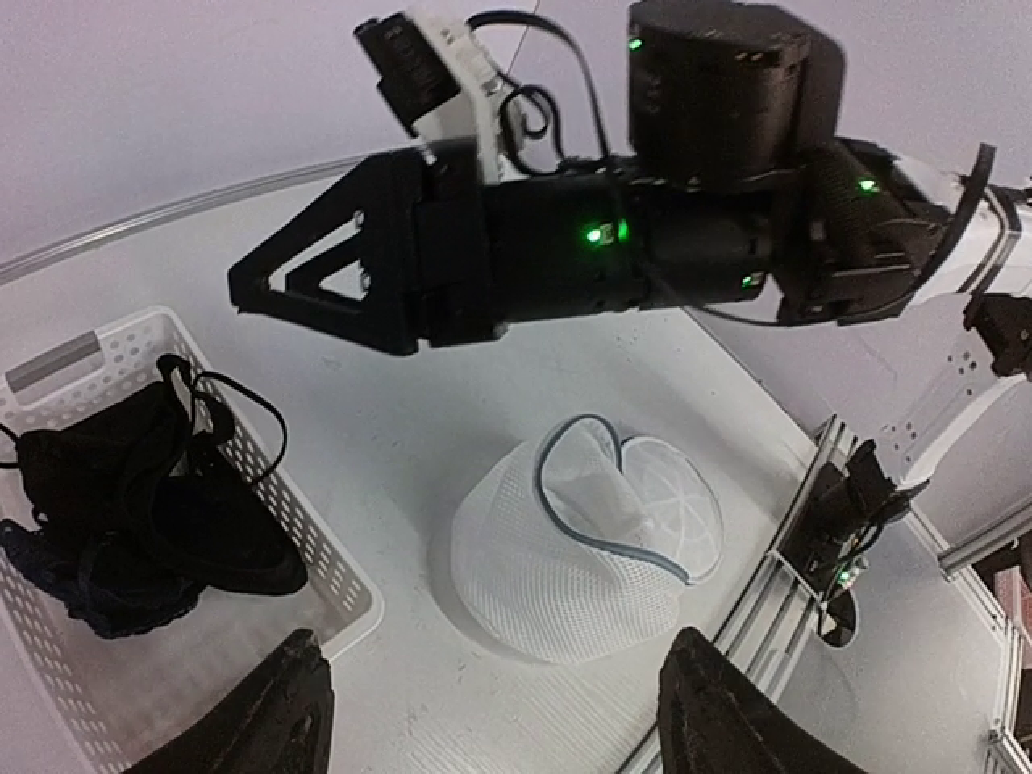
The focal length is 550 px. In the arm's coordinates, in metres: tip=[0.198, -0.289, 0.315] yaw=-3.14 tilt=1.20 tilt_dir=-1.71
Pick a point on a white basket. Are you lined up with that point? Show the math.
White basket: pixel (123, 697)
Spot straight below the gripper: (342, 740)
Error right in the picture ~ -0.154 m
Error up in the picture ~ -0.006 m, ignoring height (the point only appears above the landing spot because of the viewpoint)
Picture right, in the arm's axes = (cos(yaw), sin(yaw)) = (cos(-3.14), sin(-3.14)) = (-1.000, -0.002)
Picture up, in the arm's axes = (-sin(yaw), cos(yaw)) = (0.002, -1.000)
Move = error right * picture right + error up * picture up = -0.154 * (-1.000, -0.002) + (-0.006) * (0.002, -1.000) = (0.154, 0.006) m
New position = tip + move = (0.198, -0.289) + (0.154, 0.006) = (0.352, -0.283) m
Distance to move = sqrt(0.154**2 + 0.006**2) = 0.154 m
Lined up (within 0.02 m)? 0.154 >= 0.02, so no
